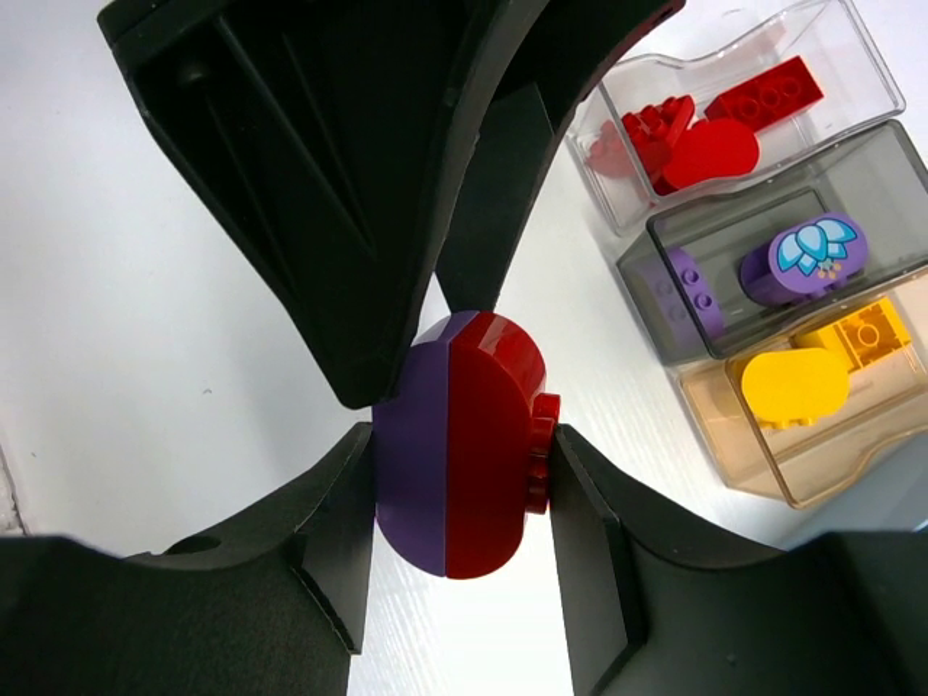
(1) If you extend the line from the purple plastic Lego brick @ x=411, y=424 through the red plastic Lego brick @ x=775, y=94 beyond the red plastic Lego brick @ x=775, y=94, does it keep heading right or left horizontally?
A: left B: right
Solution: B
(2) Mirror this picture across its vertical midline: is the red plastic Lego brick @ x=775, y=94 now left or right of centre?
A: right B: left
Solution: B
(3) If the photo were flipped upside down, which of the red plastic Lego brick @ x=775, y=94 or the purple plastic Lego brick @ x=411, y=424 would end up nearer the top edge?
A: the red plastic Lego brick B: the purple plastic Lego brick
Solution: B
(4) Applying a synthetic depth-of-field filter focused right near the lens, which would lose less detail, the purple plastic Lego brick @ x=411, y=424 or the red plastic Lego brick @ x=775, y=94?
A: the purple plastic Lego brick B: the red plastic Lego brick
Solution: A
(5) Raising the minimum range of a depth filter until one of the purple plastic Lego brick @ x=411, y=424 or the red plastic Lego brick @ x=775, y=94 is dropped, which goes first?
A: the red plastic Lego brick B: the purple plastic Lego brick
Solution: B
